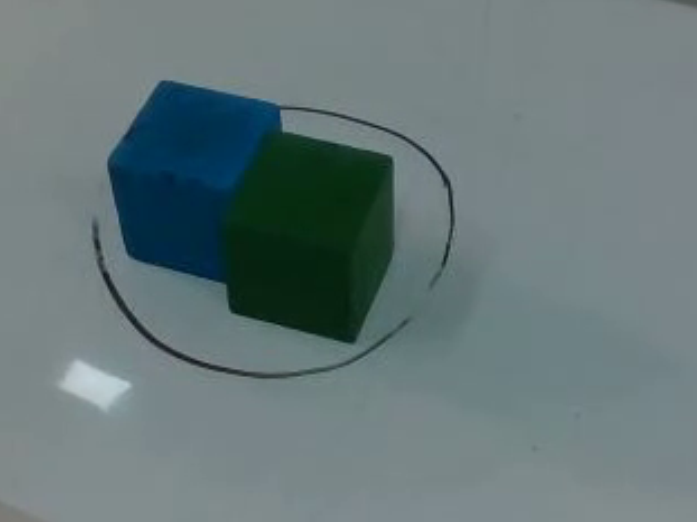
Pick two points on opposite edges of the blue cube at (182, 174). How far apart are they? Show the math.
Real size ≈ 6.9 cm
Endpoints: (150, 264), (212, 91)
Size in the image = √((212 - 150)² + (264 - 91)²) = 184 px
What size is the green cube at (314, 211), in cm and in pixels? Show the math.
Real size ≈ 6.8 cm
Endpoints: (286, 326), (331, 144)
Size in the image = √((331 - 286)² + (326 - 144)²) = 187 px
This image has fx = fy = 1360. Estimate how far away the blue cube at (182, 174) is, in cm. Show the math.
Depth = focal length · real size / size in the image = 1360 · 6.9 / 184 = 51.0 cm
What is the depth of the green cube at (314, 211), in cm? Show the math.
Depth = focal length · real size / size in the image = 1360 · 6.8 / 187 = 49.5 cm
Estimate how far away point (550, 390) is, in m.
0.480
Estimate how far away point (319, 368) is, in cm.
49.2
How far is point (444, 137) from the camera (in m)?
0.571
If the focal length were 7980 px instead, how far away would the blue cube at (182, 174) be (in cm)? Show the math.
Depth = focal length · real size / size in the image = 7980 · 6.9 / 184 = 299.2 cm
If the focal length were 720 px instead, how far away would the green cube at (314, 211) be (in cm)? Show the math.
Depth = focal length · real size / size in the image = 720 · 6.8 / 187 = 26.2 cm
